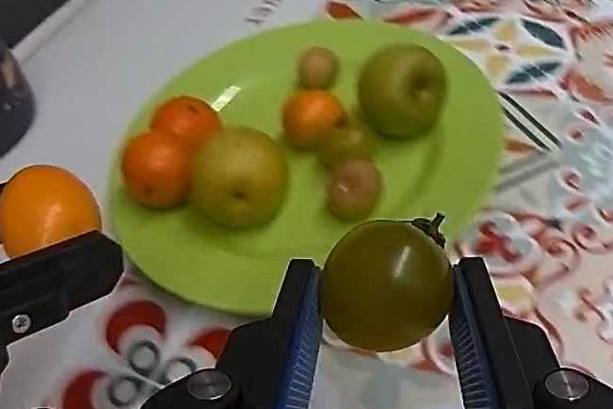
### Set the gripper width for the green apple at <400, 89>: how wide is it (cm)? Return JSON.
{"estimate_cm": 4.7}

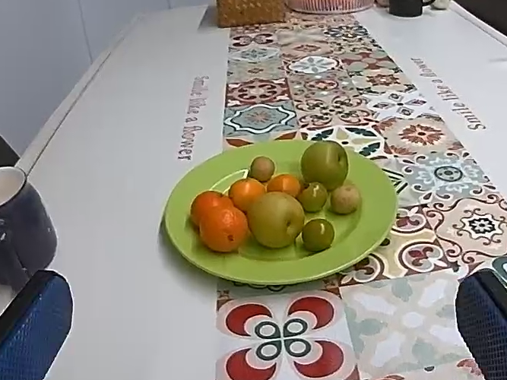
### Set the gripper width for the large orange at <224, 227>: how wide is it (cm)? Return JSON.
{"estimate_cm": 4.2}

